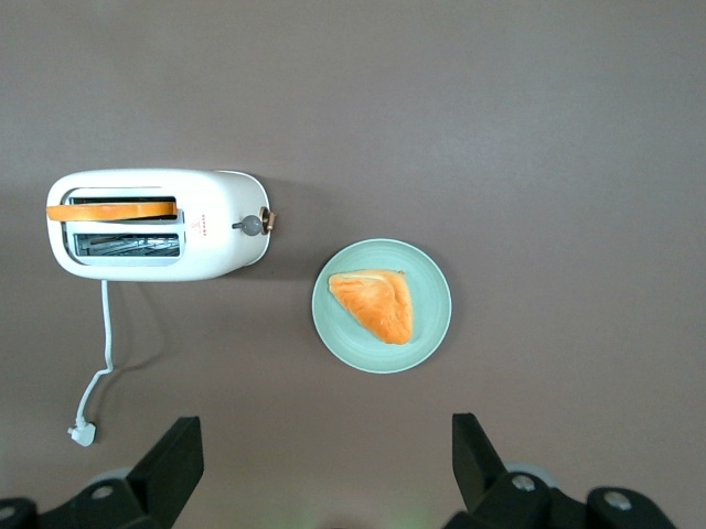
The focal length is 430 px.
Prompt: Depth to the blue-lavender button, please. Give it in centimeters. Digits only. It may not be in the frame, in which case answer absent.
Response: absent

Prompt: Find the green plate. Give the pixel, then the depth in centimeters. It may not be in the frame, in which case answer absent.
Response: 332,320, 63.5 centimeters

